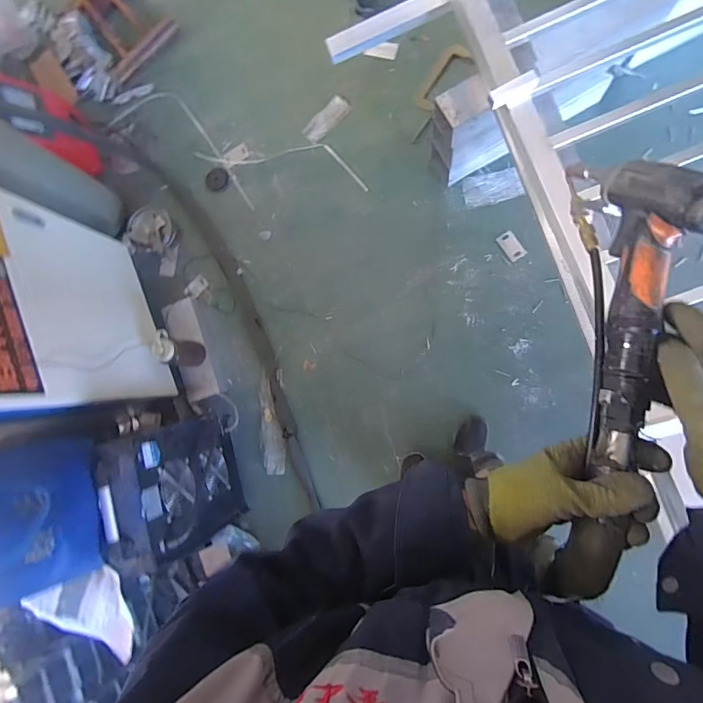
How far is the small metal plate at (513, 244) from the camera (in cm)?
132.3
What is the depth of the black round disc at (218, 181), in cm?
142.8
